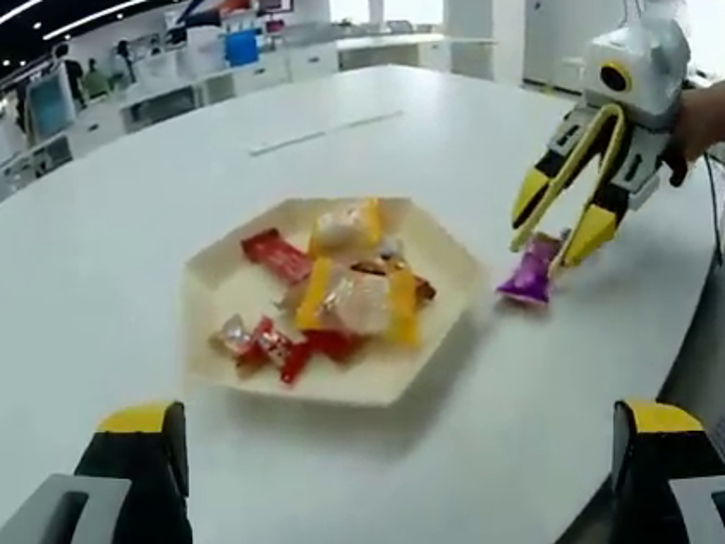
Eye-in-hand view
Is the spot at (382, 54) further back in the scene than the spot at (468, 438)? Yes
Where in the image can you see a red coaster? Red coaster not visible
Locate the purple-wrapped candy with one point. (528, 275)
